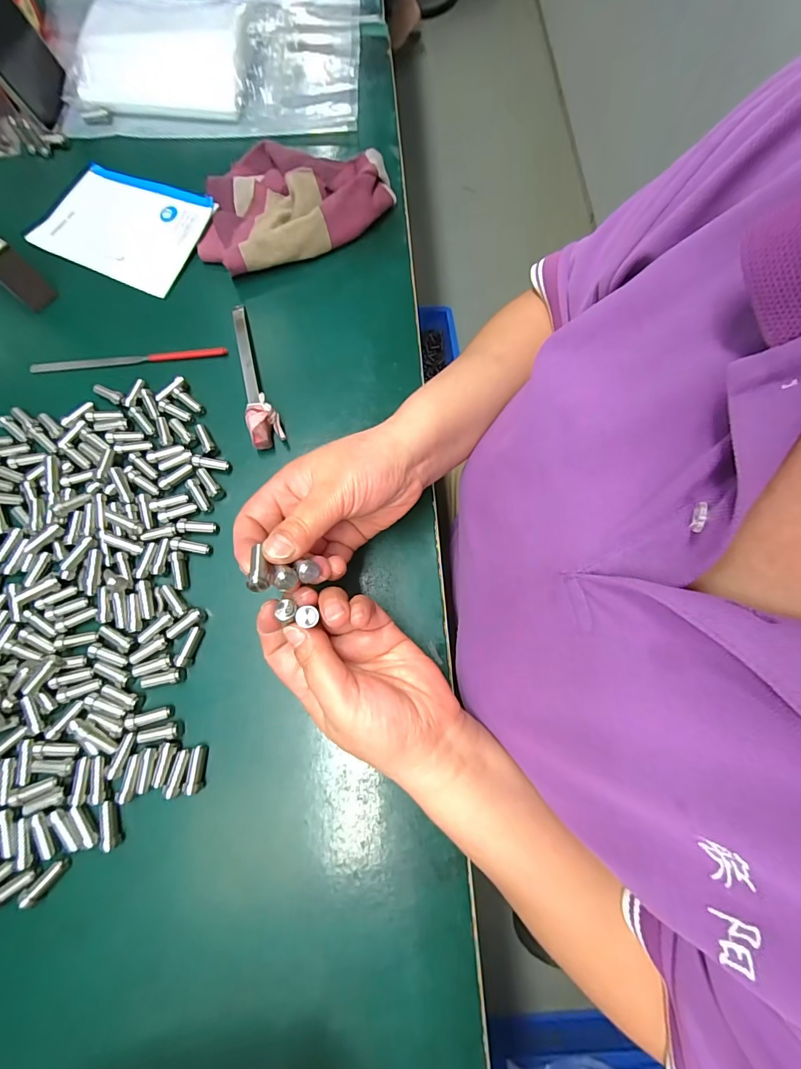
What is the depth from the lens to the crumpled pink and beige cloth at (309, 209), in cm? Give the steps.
Edge pixels: (197, 245), (396, 199)
Actual size parallel to the image plane ≈ 18.1 cm
Size in the image = √((396 - 197)² + (245 - 199)²) = 204 px
Focal length ≈ 430 px
Depth = focal length × actual size / size in the image = 430 × 18.1 / 204 = 38.2 cm
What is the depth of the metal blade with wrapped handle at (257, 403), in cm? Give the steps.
Edge pixels: (238, 305), (282, 442)
Actual size parallel to the image plane ≈ 11.6 cm
Size in the image = √((282 - 238)² + (442 - 305)²) = 144 px
Depth = focal length × actual size / size in the image = 430 × 11.6 / 144 = 34.6 cm
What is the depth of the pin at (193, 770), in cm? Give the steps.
Edge pixels: (203, 745), (190, 796)
Actual size parallel to the image plane ≈ 3.3 cm
Size in the image = √((203 - 190)² + (796 - 745)²) = 53 px
Depth = focal length × actual size / size in the image = 430 × 3.3 / 53 = 26.8 cm
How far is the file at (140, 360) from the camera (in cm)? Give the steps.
Edge pixels: (30, 370), (228, 352)
Actual size parallel to the image plane ≈ 16.4 cm
Size in the image = √((228 - 30)² + (370 - 352)²) = 199 px
Depth = focal length × actual size / size in the image = 430 × 16.4 / 199 = 35.4 cm
